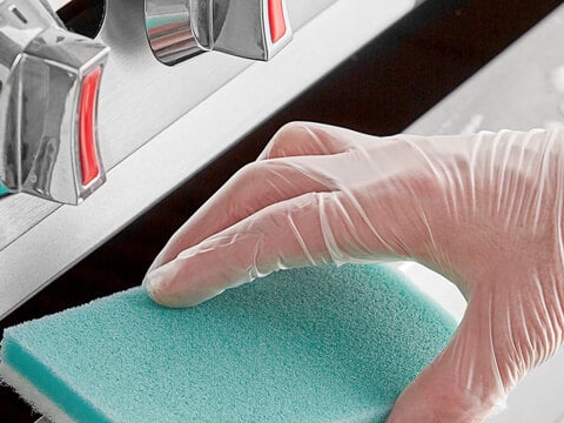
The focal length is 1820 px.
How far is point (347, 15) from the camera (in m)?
0.702
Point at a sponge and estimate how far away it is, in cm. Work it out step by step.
Location: (228, 377)
Edge pixels: (34, 405), (443, 346)
Size in the image = √((443 − 34)² + (405 − 346)²) = 413 px
Real size ≈ 12.7 cm
Distance = focal length × real size / size in the image = 1820 × 12.7 / 413 = 56.0 cm
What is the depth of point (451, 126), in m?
0.713
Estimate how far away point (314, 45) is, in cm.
69.4
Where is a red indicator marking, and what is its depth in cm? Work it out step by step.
Location: (88, 127)
Edge pixels: (87, 185), (92, 71)
Size in the image = √((92 − 87)² + (185 − 71)²) = 114 px
Real size ≈ 3.3 cm
Distance = focal length × real size / size in the image = 1820 × 3.3 / 114 = 52.7 cm
